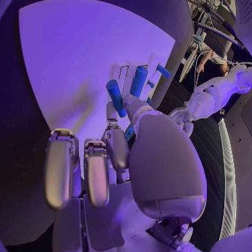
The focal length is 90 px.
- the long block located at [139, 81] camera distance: 15.8 cm.
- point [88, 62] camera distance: 9.2 cm.
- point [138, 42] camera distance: 13.4 cm.
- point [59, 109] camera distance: 9.3 cm.
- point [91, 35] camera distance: 7.4 cm.
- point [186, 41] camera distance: 36.0 cm.
